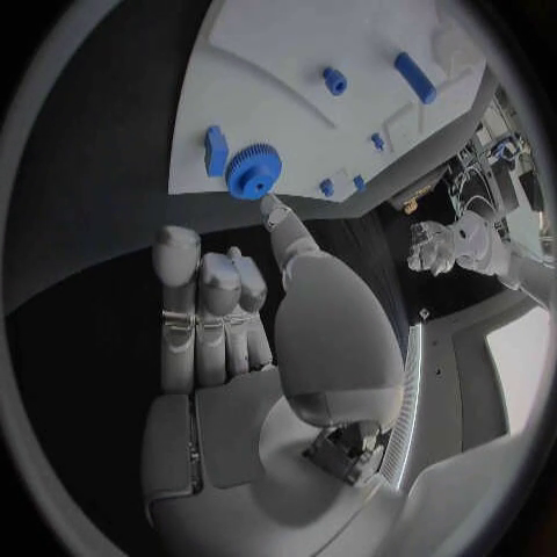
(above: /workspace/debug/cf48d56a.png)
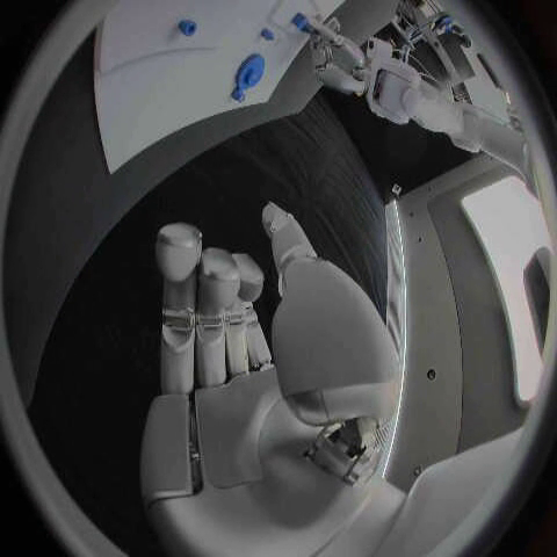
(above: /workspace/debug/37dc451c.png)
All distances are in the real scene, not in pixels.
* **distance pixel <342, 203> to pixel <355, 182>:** 62.9 centimeters
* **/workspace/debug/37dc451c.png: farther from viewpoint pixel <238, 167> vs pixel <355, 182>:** Pixel <355, 182>
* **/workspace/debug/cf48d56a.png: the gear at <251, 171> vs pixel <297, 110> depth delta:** 3.0 centimeters
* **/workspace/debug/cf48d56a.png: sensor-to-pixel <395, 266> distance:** 222.6 centimeters
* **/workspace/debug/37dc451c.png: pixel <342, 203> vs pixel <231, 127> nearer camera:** Pixel <231, 127>
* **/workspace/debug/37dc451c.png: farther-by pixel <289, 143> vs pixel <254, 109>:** 69.1 centimeters
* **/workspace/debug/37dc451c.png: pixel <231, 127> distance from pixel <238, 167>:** 43.9 centimeters
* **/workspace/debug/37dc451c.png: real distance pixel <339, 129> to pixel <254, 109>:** 231.0 centimeters
